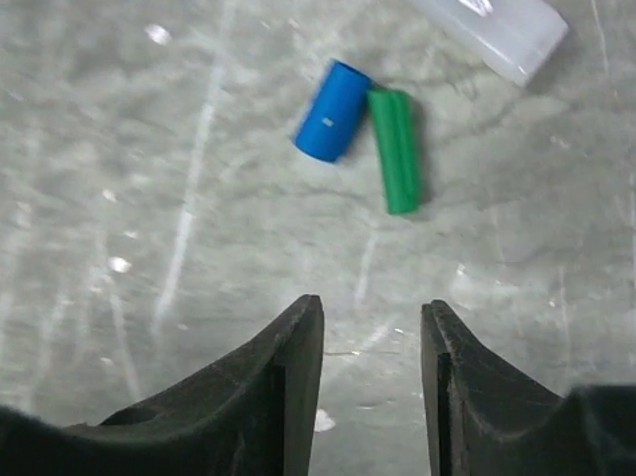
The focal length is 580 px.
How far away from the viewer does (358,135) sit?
0.20 m

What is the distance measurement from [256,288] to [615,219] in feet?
0.43

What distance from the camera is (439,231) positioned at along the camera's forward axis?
0.20m

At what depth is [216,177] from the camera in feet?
0.74

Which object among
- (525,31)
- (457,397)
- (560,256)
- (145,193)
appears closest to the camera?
(457,397)

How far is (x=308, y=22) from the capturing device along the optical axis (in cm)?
20.0

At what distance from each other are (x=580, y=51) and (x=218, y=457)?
15.8 centimetres

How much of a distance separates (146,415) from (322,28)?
0.506 feet

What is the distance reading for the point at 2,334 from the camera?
29.3 cm

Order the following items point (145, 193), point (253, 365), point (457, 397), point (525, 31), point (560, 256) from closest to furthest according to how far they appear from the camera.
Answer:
point (457, 397) < point (253, 365) < point (525, 31) < point (560, 256) < point (145, 193)

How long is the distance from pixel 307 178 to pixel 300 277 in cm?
3.7

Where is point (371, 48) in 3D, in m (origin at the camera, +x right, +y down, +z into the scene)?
(0.018, -0.063, 0.193)

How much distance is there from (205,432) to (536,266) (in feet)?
0.48

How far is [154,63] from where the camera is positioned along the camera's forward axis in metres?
0.23

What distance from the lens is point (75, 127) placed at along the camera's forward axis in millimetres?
250

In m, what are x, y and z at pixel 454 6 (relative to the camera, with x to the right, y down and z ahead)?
(0.040, -0.068, 0.166)

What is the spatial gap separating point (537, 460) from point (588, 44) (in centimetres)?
16.1

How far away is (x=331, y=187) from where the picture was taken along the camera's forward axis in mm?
208

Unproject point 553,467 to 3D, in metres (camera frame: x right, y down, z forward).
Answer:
(0.015, 0.014, 0.035)

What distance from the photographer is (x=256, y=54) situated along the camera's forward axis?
0.690 feet

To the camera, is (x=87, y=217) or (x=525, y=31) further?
(x=87, y=217)

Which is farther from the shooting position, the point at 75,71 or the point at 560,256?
the point at 75,71
